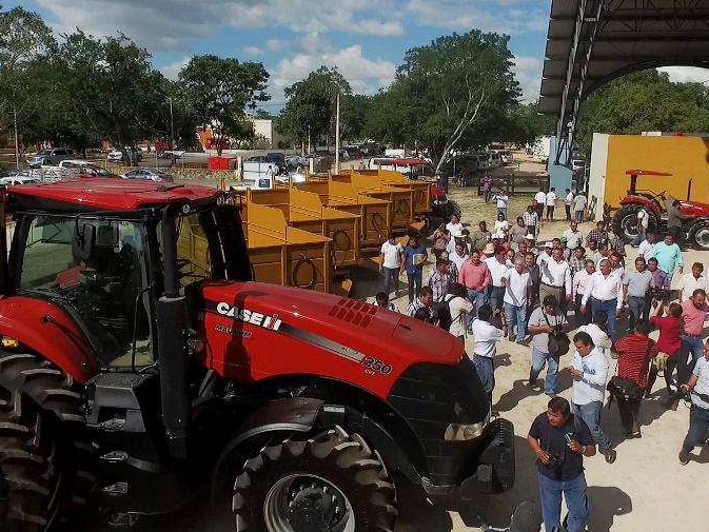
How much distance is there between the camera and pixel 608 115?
134ft

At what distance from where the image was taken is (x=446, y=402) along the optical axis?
4.22 metres

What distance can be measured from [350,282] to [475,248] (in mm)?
2550

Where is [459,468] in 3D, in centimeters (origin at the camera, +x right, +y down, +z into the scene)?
(72, 137, 423)

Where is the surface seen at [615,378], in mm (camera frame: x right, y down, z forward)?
(2873, 1240, 6865)

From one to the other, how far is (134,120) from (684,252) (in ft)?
133

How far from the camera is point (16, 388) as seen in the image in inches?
162

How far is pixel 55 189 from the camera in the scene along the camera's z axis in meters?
4.47

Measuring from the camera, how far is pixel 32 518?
3793 mm

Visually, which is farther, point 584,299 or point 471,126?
point 471,126

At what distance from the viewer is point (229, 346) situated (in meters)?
4.44

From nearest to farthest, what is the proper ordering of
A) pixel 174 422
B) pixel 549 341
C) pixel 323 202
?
1. pixel 174 422
2. pixel 549 341
3. pixel 323 202

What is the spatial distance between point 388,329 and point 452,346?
1.72ft

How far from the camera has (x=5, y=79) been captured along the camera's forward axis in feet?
101

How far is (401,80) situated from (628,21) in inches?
727

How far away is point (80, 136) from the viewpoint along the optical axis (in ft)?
175

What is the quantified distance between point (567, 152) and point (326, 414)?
27816 millimetres

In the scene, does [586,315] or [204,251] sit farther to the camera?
[586,315]

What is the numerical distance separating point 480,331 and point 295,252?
4.23 meters

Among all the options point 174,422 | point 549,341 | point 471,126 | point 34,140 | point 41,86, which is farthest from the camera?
point 34,140

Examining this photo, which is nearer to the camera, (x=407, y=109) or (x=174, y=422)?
(x=174, y=422)

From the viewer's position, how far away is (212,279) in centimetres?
485

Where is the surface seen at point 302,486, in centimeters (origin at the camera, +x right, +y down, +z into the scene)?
(-34, 147, 415)
